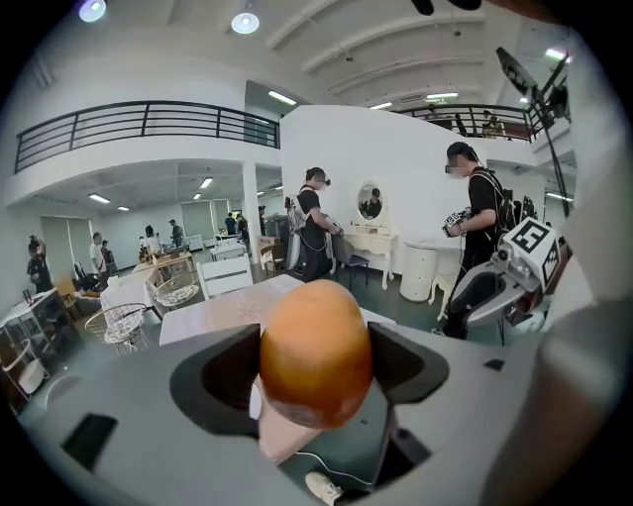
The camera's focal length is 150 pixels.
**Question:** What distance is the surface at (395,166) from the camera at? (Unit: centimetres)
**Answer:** 198 centimetres

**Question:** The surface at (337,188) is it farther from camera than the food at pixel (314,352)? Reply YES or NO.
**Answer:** YES

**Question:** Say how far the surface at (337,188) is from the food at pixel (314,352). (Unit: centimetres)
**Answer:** 297 centimetres

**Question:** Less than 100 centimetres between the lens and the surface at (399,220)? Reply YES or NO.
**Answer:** NO

